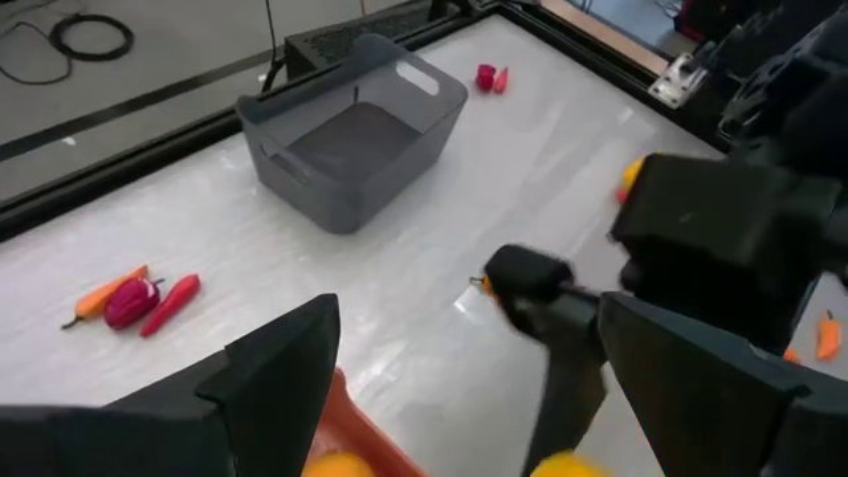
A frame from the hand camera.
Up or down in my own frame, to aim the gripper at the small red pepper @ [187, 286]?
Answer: The gripper should go down.
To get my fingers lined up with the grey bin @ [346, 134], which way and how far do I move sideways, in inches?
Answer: 4.0 in left or so.
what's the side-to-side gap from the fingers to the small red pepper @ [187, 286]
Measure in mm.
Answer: It's 195 mm left.
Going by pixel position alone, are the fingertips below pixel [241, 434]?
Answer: No.
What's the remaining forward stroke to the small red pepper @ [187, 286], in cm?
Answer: 20.0 cm or so.
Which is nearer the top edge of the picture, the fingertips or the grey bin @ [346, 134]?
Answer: The grey bin @ [346, 134] is nearer the top of the picture than the fingertips.
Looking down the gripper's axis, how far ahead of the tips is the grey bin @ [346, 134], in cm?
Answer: About 39.0 cm.
